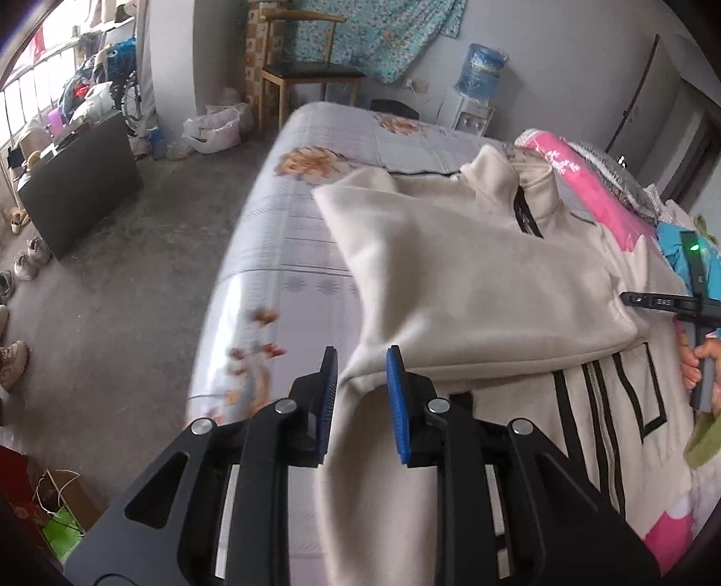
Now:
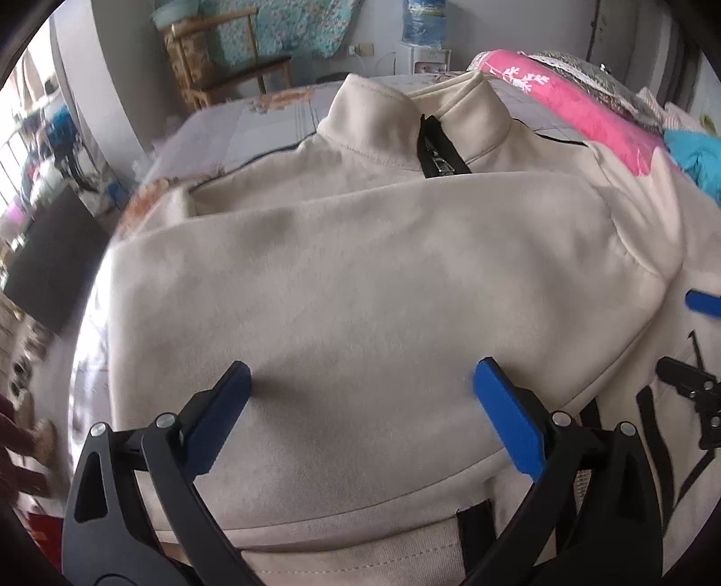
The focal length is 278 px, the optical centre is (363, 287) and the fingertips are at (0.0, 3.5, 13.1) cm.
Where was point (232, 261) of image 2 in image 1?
[438, 231]
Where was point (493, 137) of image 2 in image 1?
[549, 209]
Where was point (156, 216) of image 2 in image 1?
[361, 178]
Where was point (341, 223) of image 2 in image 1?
[492, 238]
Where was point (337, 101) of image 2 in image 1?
[480, 159]
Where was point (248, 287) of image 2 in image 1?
[449, 248]
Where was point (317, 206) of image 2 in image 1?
[479, 221]
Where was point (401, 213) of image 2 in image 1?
[519, 247]
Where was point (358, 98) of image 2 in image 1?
[494, 164]
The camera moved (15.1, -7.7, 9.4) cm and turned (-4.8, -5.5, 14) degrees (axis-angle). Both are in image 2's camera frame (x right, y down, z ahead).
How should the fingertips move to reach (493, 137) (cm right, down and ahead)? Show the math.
In image 1: (549, 209)
Lens distortion: too large to triangulate
Depth ≈ 19.0 cm
Right of the camera ≈ 11.0 cm
Down from the camera ≈ -12.6 cm
From the fingertips = (right, down, depth) − fingertips = (11.0, -12.6, 19.0) − (0.0, 3.5, 13.1) = (11.0, -16.1, 5.9) cm
Between the fingers? no
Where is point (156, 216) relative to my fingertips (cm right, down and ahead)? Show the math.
In image 1: (361, 178)
Lens distortion: too large to triangulate
Depth ≈ 16.3 cm
Right of the camera ≈ -15.8 cm
Down from the camera ≈ -5.4 cm
From the fingertips = (right, down, depth) − fingertips = (-15.8, -5.4, 16.3) − (0.0, 3.5, 13.1) = (-15.8, -8.9, 3.2) cm
Between the fingers? no
